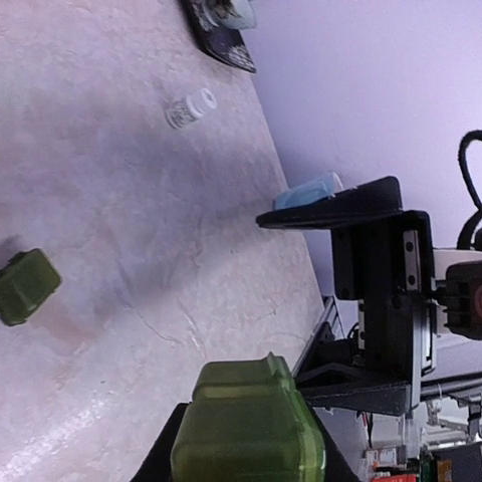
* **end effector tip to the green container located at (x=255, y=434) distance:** 3.3 centimetres
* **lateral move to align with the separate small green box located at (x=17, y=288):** left by 11.7 centimetres
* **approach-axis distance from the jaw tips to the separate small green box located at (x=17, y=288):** 7.2 centimetres
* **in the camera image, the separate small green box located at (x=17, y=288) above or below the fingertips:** above
